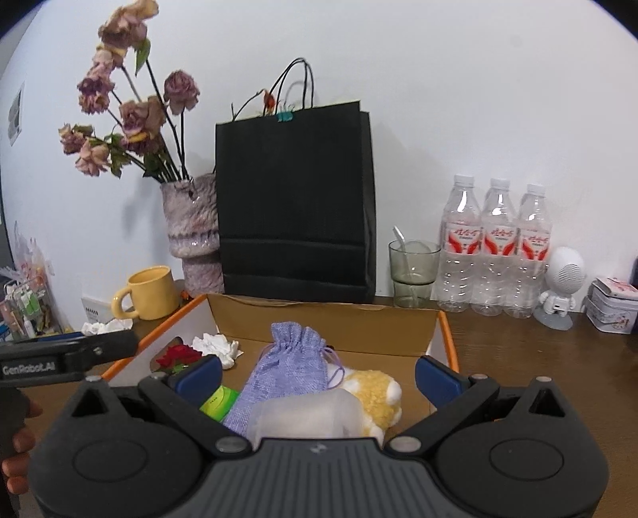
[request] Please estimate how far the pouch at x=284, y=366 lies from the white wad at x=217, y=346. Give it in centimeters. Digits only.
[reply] 13.2
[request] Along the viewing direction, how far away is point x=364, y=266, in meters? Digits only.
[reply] 0.420
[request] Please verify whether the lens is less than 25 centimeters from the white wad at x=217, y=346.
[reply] nope
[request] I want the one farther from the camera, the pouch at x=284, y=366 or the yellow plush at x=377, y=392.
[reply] pouch
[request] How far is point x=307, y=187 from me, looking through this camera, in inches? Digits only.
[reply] 16.1
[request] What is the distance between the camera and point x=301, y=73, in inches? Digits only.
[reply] 17.0
